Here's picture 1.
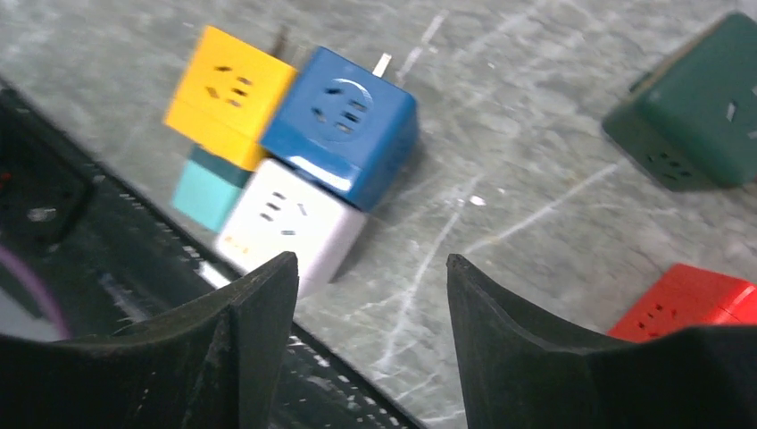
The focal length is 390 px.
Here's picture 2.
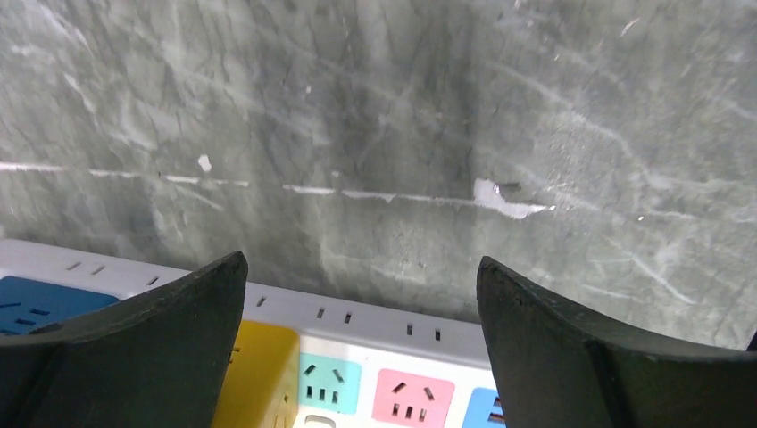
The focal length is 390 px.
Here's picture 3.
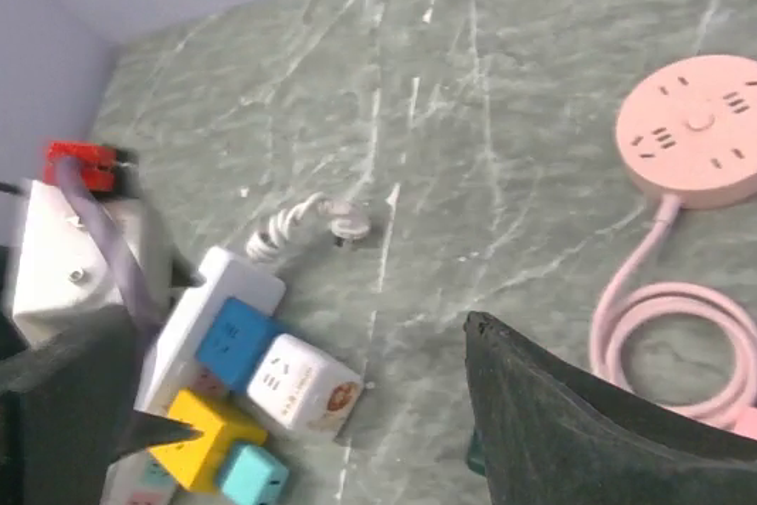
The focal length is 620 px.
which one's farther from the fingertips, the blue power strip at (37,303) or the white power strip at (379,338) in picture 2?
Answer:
The blue power strip
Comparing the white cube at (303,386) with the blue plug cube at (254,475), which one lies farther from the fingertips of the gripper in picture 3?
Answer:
The blue plug cube
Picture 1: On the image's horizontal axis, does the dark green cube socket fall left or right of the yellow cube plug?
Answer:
Right
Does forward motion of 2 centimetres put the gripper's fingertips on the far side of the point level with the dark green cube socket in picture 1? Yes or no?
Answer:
No
